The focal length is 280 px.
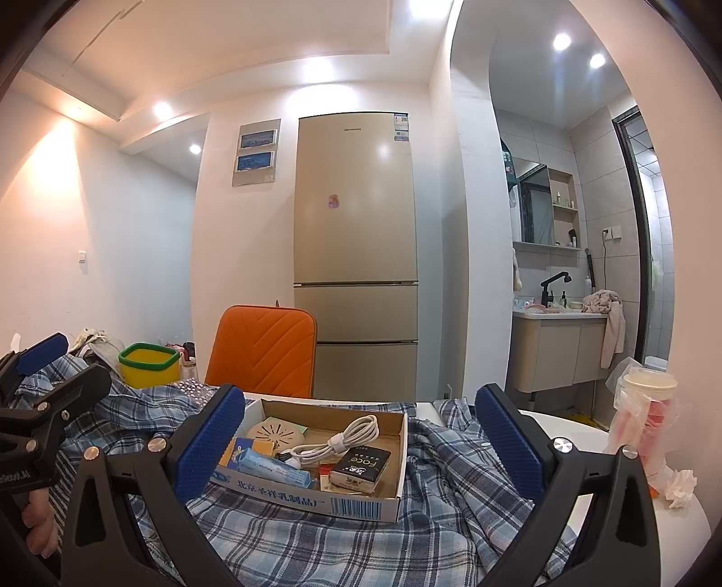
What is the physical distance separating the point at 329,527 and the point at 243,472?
0.10 metres

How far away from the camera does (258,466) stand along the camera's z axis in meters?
0.23

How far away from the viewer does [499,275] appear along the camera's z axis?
1.19 m

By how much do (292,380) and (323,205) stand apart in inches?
31.62

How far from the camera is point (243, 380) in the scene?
652mm

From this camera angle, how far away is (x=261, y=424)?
1.180 feet

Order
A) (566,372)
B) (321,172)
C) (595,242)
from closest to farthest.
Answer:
(321,172)
(566,372)
(595,242)

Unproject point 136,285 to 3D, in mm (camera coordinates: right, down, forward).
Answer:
(-2403, -201, 2240)

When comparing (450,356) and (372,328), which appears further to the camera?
(450,356)

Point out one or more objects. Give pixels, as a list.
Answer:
- plastic bag [648, 407]

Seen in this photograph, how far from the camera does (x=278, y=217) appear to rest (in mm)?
1636

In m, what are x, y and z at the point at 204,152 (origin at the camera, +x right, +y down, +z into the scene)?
(-1.190, -1.156, 1.628)

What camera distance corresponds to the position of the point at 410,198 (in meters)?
1.11

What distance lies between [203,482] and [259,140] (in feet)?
6.76

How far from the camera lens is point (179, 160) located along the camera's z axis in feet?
7.61

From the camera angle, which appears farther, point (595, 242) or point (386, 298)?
point (595, 242)

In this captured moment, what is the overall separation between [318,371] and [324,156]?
0.95 metres

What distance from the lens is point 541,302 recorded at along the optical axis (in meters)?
1.57
